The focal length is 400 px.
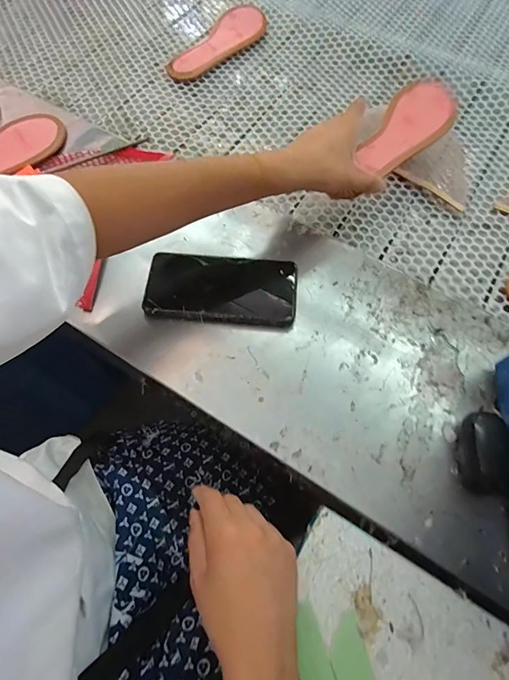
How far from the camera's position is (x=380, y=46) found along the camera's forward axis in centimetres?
65.7

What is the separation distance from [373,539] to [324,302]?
0.23 m

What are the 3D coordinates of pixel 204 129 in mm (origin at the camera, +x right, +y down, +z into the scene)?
(-74, -312, 584)

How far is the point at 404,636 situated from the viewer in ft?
1.04

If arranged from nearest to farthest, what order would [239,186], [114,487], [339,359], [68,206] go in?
[68,206]
[239,186]
[339,359]
[114,487]

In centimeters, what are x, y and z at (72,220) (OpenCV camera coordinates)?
(-13.9, -9.1, 30.1)

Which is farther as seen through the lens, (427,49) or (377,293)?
(427,49)

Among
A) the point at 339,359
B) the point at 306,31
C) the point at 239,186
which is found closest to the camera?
the point at 239,186

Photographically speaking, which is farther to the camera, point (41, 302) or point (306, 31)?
point (306, 31)

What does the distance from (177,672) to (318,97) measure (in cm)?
75.6

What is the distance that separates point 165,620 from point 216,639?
0.561ft

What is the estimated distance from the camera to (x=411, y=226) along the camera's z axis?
0.50m

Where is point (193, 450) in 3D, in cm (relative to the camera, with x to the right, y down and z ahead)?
(-7.6, 13.9, 50.1)

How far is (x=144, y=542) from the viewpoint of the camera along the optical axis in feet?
1.41

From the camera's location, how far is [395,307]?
1.410 ft

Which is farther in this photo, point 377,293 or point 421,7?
point 421,7

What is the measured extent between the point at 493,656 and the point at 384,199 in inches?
18.76

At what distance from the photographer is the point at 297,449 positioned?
14.57 inches

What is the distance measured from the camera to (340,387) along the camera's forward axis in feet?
1.30

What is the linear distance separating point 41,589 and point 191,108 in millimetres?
626

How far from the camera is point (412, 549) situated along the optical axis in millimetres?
338

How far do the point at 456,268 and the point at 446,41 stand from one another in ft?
1.51

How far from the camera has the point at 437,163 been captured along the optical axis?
0.55 metres
